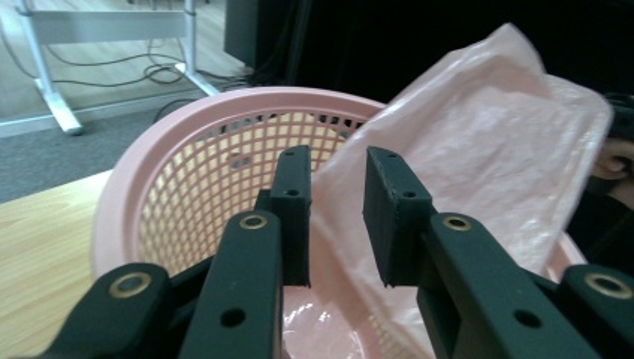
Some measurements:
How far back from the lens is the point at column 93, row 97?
1.7 m
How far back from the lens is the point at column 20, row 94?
1.5 m
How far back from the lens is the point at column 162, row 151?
0.2 m
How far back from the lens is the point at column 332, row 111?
0.3 m
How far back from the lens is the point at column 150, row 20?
1.7 m
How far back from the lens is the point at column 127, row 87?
1.8 m
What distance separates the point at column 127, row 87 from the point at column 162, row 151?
1.9 m
